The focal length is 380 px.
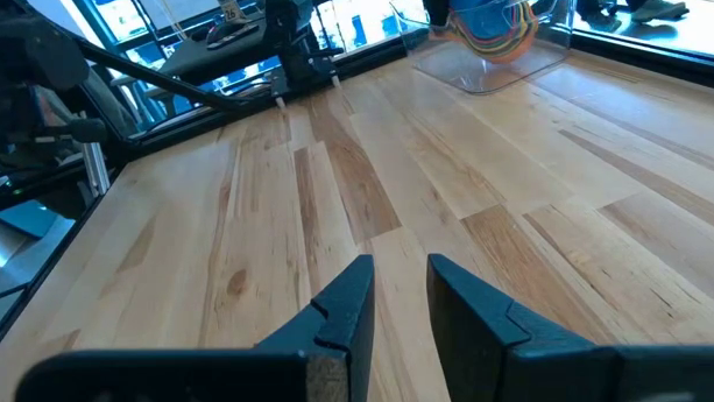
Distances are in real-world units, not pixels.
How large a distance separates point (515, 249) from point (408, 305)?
87mm

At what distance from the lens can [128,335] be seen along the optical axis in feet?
1.062

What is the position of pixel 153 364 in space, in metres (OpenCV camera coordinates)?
(-0.018, 0.015, 0.034)

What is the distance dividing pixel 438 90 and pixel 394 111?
0.073 meters

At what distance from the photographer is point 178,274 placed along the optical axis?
37.2 cm

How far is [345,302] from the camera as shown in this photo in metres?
0.073

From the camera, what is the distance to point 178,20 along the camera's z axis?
1880 millimetres

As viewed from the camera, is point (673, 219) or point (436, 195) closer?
point (673, 219)

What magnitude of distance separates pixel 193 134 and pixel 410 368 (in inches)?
24.92

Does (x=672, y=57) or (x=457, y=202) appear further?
(x=672, y=57)

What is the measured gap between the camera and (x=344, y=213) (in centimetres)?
36.6

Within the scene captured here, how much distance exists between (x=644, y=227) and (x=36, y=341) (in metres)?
0.517

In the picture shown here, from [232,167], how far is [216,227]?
14.5 centimetres

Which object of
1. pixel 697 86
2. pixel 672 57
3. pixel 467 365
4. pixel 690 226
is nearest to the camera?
pixel 467 365

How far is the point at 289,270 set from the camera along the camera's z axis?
325 millimetres

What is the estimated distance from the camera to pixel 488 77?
0.477m

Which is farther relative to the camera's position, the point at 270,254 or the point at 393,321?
the point at 270,254

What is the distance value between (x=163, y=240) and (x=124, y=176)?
29.7cm

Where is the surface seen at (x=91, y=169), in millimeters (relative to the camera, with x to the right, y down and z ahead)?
(-432, -51, 623)

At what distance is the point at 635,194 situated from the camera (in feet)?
0.887

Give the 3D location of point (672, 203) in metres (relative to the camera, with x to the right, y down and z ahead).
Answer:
(0.220, 0.002, 0.253)

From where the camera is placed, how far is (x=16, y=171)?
71.7 cm

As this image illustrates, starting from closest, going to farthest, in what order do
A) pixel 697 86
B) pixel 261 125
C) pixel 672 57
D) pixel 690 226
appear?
pixel 690 226 → pixel 697 86 → pixel 672 57 → pixel 261 125
